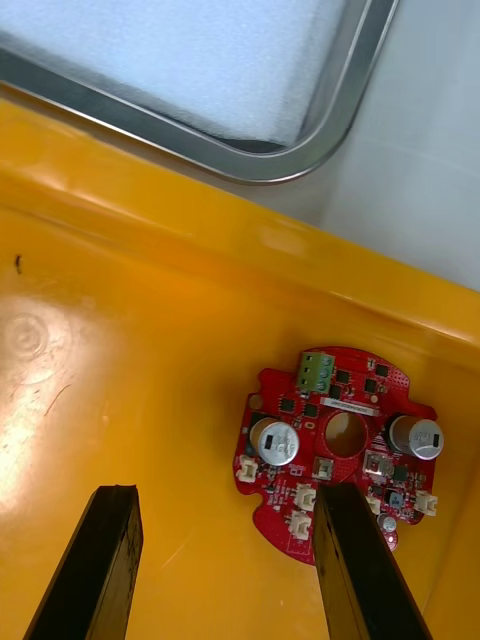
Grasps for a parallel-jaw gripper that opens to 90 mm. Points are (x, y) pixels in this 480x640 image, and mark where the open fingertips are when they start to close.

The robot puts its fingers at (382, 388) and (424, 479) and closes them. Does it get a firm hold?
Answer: Yes

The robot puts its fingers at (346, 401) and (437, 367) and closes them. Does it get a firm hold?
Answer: No

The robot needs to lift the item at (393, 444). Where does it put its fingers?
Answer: [[388, 395], [424, 469]]

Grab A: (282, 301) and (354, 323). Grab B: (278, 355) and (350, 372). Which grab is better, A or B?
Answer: B

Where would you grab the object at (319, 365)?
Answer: [[277, 360], [348, 378]]

